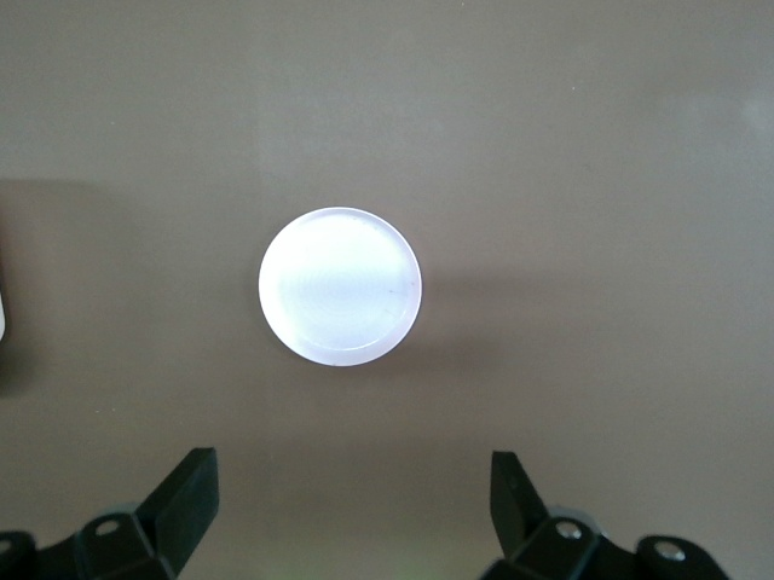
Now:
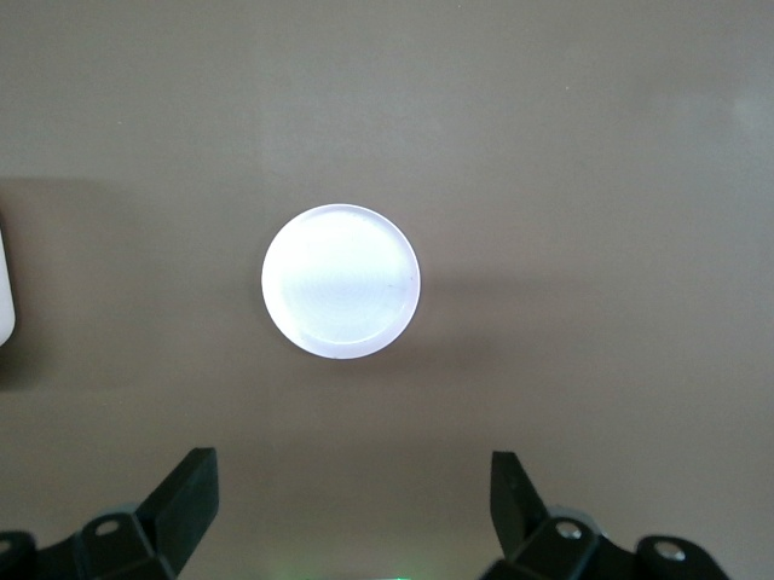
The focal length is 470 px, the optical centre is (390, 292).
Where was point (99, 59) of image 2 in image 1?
[92, 58]
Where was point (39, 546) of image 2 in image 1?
on the gripper
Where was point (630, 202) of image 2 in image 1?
[637, 206]
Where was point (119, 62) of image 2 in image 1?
[112, 60]
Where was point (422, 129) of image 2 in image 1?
[424, 131]
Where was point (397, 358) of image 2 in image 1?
[397, 365]
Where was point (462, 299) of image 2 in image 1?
[464, 304]
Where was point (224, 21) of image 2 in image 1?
[220, 18]
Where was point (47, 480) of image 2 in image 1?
[38, 489]
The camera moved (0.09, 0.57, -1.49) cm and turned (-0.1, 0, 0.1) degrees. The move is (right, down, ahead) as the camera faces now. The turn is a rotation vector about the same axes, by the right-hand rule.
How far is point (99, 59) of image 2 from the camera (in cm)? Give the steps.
Match in image 1: (92, 58)
Lens distortion: small
Without the rotation = (92, 58) rotated by (0.1, 0, -0.1) degrees = (91, 57)
Disparity in x = 91 − 99 = -8 px, too small to triangulate
Depth by eye ≈ 51.1 cm
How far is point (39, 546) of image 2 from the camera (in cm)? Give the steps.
Match in image 1: it moves with the camera, so can't triangulate
Depth by eye ≈ 63.0 cm
